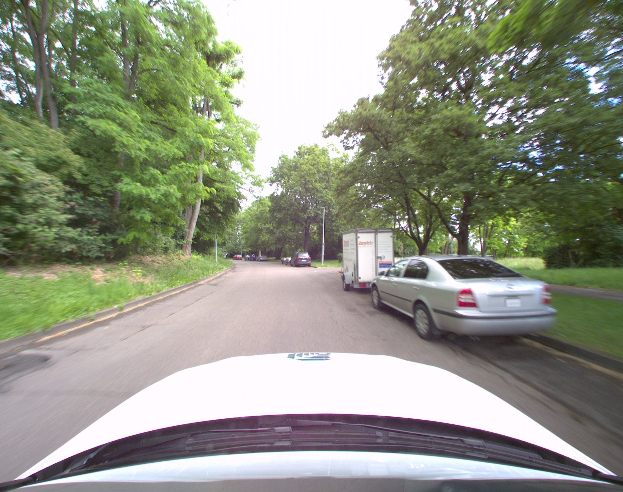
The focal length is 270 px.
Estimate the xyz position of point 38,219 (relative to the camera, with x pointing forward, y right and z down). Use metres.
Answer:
(6.41, -6.70, -0.64)

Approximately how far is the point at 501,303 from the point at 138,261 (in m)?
13.3

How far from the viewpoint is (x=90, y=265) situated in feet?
29.7

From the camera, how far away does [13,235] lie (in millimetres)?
7084

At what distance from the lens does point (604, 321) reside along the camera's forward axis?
4848 millimetres

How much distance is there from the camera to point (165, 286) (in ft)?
31.9

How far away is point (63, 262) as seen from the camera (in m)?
8.27

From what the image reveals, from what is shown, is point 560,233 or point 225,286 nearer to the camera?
point 225,286

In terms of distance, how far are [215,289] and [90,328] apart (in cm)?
570

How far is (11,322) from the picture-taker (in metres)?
4.46

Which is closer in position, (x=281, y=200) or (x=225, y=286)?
(x=225, y=286)

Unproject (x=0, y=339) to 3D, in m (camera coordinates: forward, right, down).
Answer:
(4.09, -4.94, 1.46)

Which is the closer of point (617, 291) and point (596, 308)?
point (596, 308)

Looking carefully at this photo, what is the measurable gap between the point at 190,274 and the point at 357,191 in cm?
990

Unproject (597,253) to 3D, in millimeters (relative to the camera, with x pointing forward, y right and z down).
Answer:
(18805, 19698, 534)

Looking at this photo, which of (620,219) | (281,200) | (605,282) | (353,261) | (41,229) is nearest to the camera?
(41,229)

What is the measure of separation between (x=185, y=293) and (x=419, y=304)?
847 centimetres

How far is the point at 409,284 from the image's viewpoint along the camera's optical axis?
523 cm

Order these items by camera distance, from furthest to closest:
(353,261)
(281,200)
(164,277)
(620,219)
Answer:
1. (281,200)
2. (620,219)
3. (164,277)
4. (353,261)

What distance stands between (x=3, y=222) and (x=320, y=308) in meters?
9.40

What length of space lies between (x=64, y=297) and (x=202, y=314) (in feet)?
10.7

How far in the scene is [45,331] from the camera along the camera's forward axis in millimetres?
4721

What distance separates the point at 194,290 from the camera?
10.8 metres
